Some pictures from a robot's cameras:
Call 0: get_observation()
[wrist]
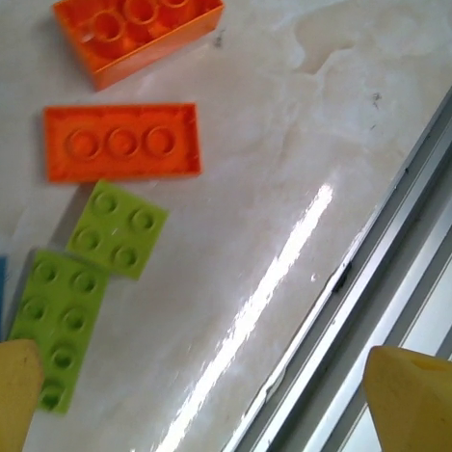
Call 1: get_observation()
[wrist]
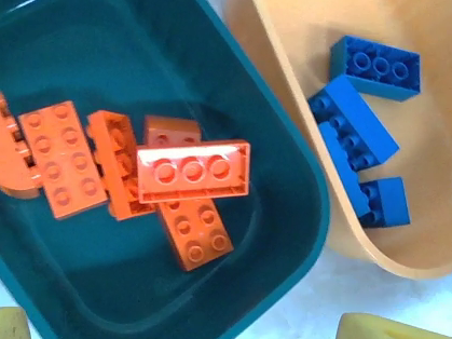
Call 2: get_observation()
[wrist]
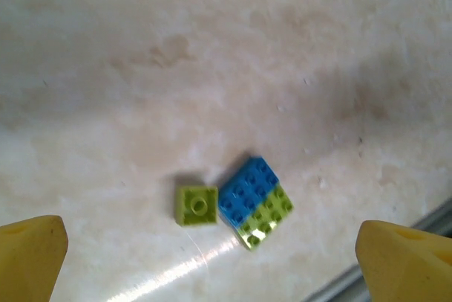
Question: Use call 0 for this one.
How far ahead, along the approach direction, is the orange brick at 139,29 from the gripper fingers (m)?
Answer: 0.105 metres

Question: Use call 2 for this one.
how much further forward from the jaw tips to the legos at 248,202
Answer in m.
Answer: 0.135 metres

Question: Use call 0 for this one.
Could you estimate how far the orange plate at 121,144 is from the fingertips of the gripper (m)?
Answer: 0.104 metres

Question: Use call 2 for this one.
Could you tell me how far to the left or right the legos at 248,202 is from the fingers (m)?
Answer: right 0.033 metres

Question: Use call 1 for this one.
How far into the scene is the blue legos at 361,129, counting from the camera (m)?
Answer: 0.278 metres

